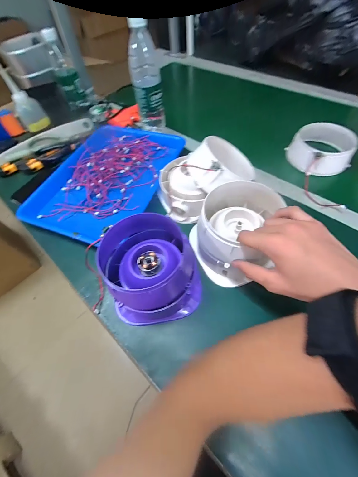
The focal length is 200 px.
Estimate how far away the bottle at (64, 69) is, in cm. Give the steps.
Edges: (44, 28), (81, 108)
True span: about 25.8 cm
Span in pixels = sqrt((81 - 44)^2 + (108 - 28)^2) = 88 px
Depth = focal length * true span / span in pixels = 200 * 25.8 / 88 = 58.6 cm
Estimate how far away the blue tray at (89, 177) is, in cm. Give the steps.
Edges: (16, 215), (183, 139)
True span: about 41.6 cm
Span in pixels = sqrt((183 - 16)^2 + (215 - 139)^2) = 183 px
Depth = focal length * true span / span in pixels = 200 * 41.6 / 183 = 45.5 cm
